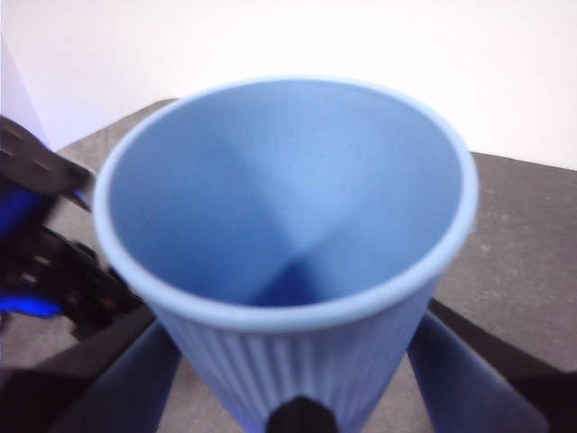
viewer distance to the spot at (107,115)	119.3 cm
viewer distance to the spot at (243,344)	6.3 cm
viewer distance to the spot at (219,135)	11.0 cm
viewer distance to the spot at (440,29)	68.0 cm
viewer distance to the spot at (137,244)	8.6 cm
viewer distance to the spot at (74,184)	27.9 cm
